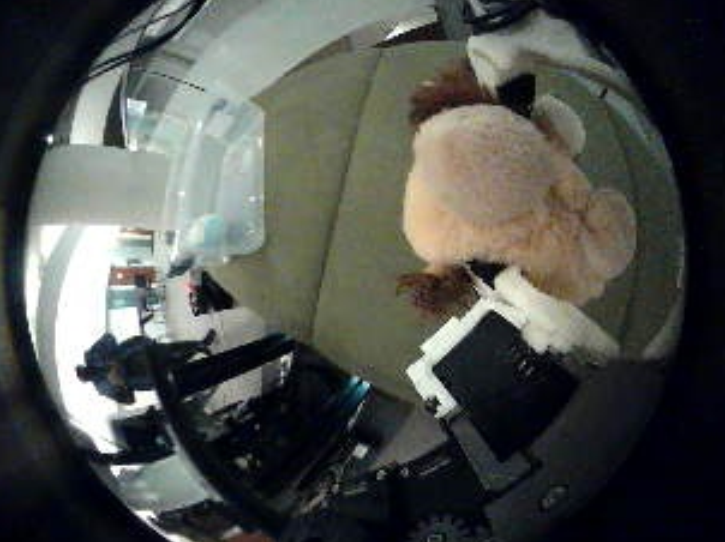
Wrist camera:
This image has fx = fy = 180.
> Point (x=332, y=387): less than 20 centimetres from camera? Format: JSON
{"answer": false}
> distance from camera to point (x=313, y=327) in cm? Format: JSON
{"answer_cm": 33.2}
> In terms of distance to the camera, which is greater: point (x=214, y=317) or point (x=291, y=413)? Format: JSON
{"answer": "point (x=214, y=317)"}
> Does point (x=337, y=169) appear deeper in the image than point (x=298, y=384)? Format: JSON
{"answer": false}
